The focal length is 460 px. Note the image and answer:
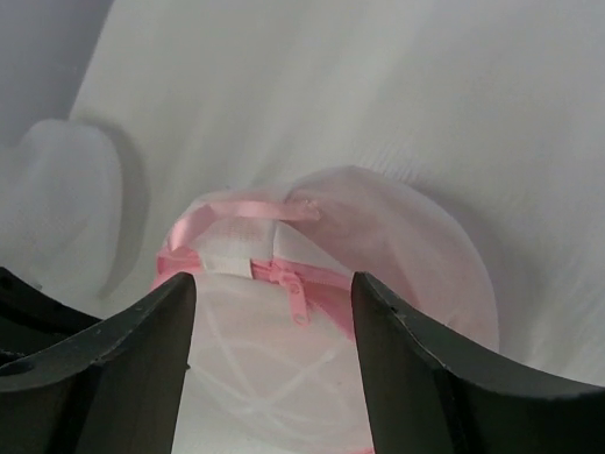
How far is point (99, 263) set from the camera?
0.40 metres

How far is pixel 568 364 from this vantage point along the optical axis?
0.714ft

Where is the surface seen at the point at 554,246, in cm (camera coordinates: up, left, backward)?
(-0.9, -12.1, -22.3)

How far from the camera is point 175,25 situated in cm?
40.3

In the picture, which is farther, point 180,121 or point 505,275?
point 180,121

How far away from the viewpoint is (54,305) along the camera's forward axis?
260 millimetres

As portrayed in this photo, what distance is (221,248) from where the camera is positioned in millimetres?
189

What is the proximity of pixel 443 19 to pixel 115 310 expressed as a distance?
371 mm

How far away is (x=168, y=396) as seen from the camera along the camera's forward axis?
0.368 feet

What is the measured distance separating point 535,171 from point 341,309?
125 mm

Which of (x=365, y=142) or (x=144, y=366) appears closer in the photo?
(x=144, y=366)

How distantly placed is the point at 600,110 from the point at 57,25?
555 millimetres

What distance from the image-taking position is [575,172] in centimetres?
21.9

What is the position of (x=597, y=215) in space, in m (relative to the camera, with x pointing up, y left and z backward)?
(0.005, -0.136, -0.214)

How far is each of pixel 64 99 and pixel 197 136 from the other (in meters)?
0.27

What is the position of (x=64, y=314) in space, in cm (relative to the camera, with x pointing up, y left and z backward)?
(-5.2, 14.0, -26.1)

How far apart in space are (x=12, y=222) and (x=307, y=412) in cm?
30.4

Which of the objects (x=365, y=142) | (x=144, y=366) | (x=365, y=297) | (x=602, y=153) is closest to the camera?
(x=144, y=366)

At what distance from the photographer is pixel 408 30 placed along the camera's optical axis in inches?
10.72

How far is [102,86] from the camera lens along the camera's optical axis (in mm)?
468

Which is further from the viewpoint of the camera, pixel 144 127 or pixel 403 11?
pixel 144 127

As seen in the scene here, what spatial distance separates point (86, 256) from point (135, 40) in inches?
8.52

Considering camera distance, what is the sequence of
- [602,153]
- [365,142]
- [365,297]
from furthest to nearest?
[365,142], [602,153], [365,297]
